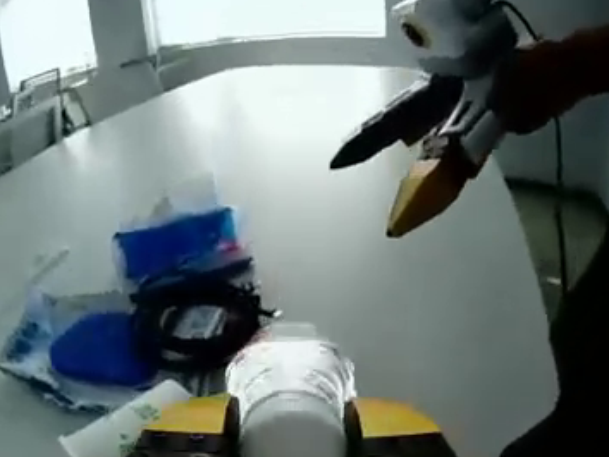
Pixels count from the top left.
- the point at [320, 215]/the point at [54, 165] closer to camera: The point at [320, 215]
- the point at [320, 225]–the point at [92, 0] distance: 322.6 centimetres
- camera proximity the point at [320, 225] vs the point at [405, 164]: The point at [320, 225]
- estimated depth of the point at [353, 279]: 37.8 centimetres
